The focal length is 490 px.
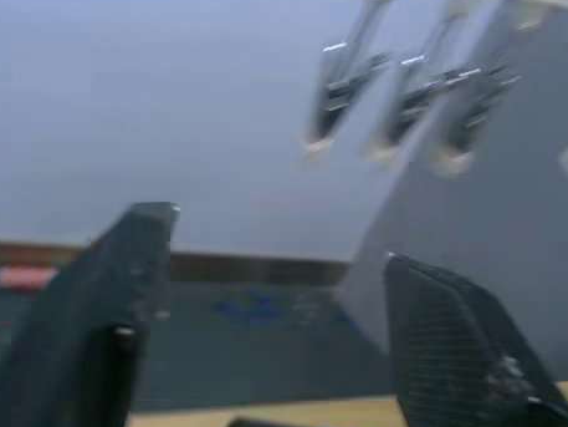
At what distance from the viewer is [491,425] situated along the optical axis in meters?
0.066

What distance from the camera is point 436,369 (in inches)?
3.09

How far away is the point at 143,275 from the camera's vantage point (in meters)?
0.069

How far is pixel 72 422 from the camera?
0.061 meters

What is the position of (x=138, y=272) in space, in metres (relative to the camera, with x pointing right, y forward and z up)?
(-0.021, 0.069, -0.008)

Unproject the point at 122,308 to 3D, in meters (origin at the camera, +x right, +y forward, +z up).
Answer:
(-0.021, 0.063, -0.012)

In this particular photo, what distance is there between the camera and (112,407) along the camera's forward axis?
66 mm

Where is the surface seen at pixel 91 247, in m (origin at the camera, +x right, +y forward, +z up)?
(-0.031, 0.076, -0.005)

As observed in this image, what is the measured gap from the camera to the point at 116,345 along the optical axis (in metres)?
0.063

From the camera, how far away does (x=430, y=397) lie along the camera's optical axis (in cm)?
7.8

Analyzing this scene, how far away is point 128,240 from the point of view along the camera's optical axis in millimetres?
74

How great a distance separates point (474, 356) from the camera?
0.071 metres
